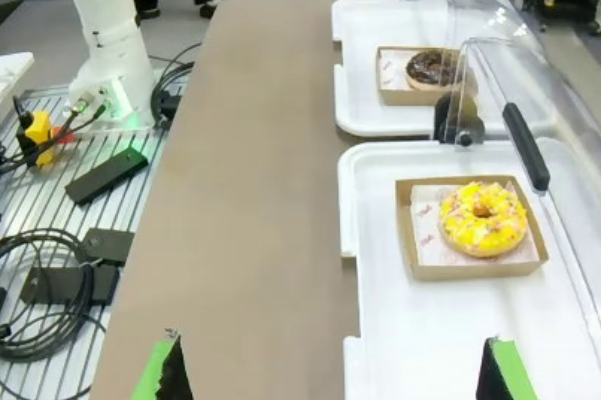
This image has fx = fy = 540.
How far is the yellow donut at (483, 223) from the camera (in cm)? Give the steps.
Physical size ~ 9.4 cm
Edges: (440, 220), (527, 220)
Apparent size = 527 - 440 = 87 px
Distance = focal length * physical size / apparent size = 540 * 9.4 / 87 = 58.3 cm
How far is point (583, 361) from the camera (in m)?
0.44
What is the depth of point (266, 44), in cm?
94.7
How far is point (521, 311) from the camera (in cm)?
49.5
